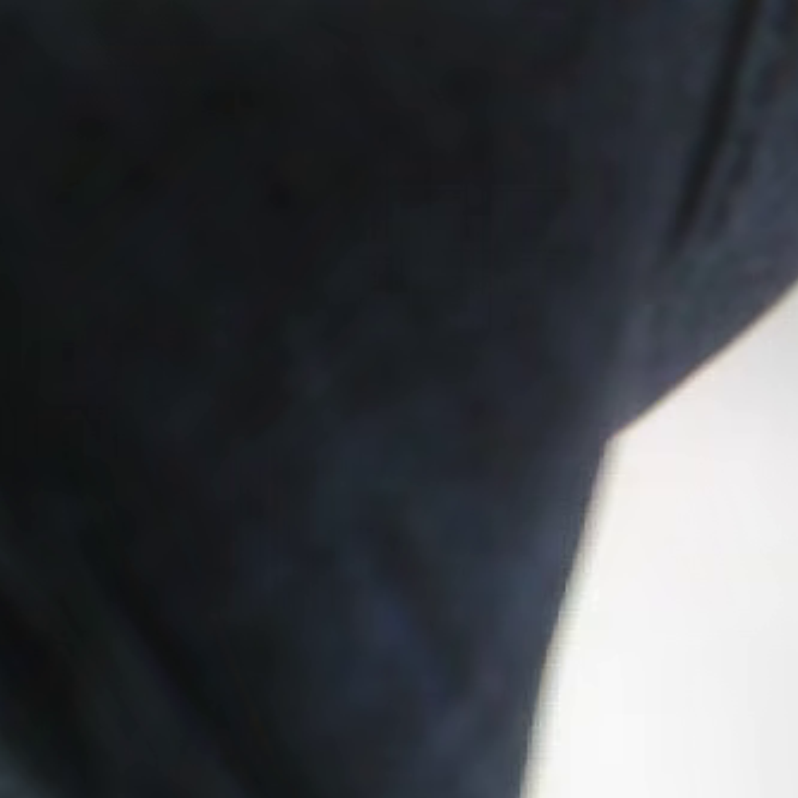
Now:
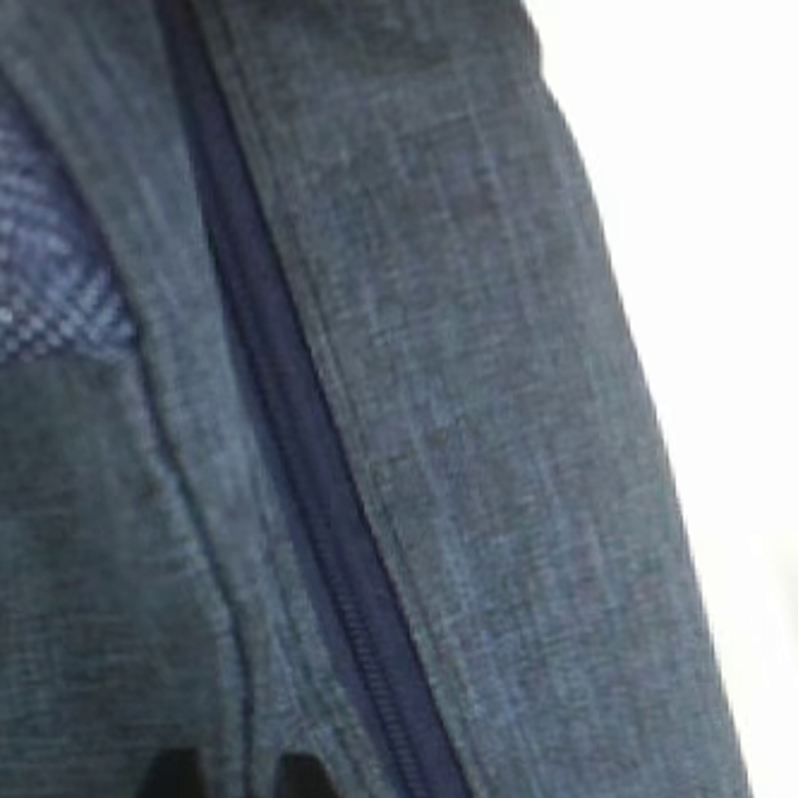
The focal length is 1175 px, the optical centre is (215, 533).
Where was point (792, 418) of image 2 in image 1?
out of view
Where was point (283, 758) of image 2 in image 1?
moved
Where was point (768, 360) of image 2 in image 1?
out of view
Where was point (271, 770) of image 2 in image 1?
moved
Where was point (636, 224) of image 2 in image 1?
out of view
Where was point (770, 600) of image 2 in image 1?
out of view
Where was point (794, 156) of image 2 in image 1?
out of view
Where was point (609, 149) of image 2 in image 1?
out of view
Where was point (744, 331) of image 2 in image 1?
out of view
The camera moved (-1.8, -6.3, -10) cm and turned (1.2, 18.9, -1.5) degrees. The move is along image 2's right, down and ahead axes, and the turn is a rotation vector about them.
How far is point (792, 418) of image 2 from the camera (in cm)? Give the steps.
In image 1: out of view, so can't triangulate
Depth: about 54.4 cm
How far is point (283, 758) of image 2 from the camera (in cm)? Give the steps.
In image 1: it moved, so can't triangulate
Depth: about 11.3 cm
